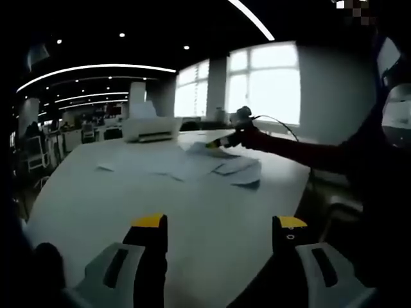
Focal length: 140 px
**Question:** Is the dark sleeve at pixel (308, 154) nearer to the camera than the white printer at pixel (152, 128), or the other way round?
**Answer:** the dark sleeve

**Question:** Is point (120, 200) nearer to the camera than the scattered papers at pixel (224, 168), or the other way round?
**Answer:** point (120, 200)

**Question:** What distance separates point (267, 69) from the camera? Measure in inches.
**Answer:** around 87.4 inches

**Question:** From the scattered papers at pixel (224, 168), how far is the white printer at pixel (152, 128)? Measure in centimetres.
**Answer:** around 65.9 centimetres

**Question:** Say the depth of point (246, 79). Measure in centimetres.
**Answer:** around 258.9 centimetres

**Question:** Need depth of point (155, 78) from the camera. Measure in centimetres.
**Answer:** around 454.2 centimetres

